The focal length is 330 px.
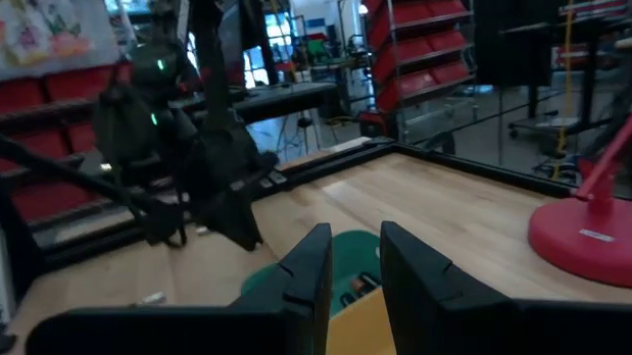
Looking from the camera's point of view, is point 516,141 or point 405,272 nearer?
point 405,272

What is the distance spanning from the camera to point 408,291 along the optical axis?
75mm

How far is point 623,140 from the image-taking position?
1.148 ft

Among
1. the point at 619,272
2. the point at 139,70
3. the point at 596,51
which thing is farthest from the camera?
the point at 596,51

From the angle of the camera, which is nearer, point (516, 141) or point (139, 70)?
point (139, 70)

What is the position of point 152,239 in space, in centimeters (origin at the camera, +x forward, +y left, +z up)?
(36.4, 18.0, -6.8)

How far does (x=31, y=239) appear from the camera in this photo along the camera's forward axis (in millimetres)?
515

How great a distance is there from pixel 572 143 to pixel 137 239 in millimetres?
3138

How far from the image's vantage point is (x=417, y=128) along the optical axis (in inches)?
141.18

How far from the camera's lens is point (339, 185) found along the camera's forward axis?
664 millimetres

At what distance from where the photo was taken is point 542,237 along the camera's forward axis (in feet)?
1.214

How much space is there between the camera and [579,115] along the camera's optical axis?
2682 millimetres

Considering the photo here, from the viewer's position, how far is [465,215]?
1.580 feet

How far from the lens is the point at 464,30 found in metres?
3.580

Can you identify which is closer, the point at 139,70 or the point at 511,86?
the point at 139,70

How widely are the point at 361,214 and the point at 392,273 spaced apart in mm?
455

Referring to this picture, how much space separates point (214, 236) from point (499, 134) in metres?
3.414

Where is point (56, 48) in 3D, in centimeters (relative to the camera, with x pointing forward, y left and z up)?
(190.2, 149.1, 74.2)

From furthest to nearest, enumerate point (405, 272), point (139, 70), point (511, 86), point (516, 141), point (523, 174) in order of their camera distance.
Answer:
point (511, 86), point (516, 141), point (523, 174), point (139, 70), point (405, 272)

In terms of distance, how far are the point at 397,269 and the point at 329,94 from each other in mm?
1028

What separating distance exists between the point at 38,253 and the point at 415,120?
3.427 m

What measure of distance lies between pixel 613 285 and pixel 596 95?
11.035 ft

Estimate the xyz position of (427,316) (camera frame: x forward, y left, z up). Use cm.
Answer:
(6.6, -2.2, -2.8)
